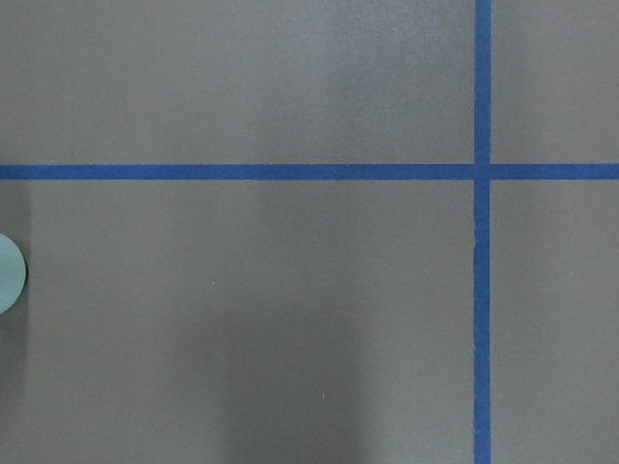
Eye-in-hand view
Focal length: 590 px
Please report the distance between the lens and the point at column 412, row 118. [mm]
376 millimetres
Measure the straight-line distance from the point at column 440, row 190 to the point at column 567, row 287. [mm]
98 millimetres
Distance of the point at column 17, row 159 from the lens? [mm]
411 millimetres
Would you say the point at column 440, row 190 sits under 200 millimetres away from the camera? Return a boolean.
false
What's the camera depth reading for the point at column 308, row 140? [mm]
384 millimetres
Next, the distance between the point at column 17, row 159 and the point at column 494, row 66. [mm]
321 millimetres
